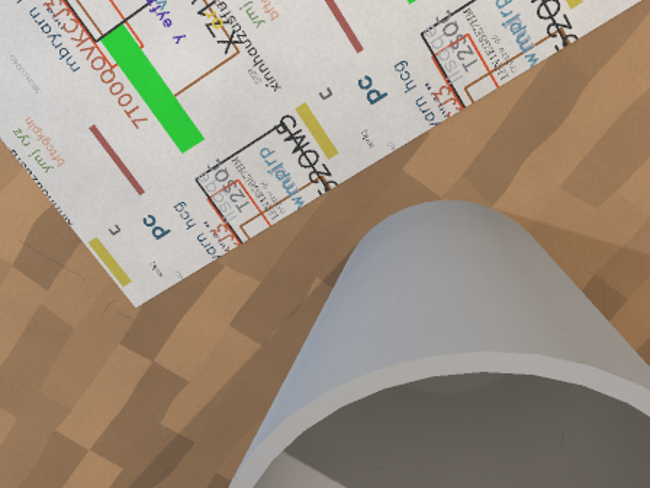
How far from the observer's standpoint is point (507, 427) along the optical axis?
0.197 meters

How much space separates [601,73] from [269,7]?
0.259ft

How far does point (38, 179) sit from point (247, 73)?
0.062m

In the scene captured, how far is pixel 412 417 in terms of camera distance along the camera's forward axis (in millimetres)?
206

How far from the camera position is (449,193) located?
7.91 inches

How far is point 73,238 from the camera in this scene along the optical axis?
21.4cm

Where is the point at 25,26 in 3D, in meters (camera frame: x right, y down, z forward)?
(-0.071, -0.051, 0.196)

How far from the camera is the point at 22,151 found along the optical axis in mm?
207

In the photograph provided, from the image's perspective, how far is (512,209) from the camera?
0.201 meters

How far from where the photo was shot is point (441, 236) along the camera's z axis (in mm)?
165

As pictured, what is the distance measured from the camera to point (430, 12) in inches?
7.32

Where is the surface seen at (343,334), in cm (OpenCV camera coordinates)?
(0.3, 1.4, 12.8)
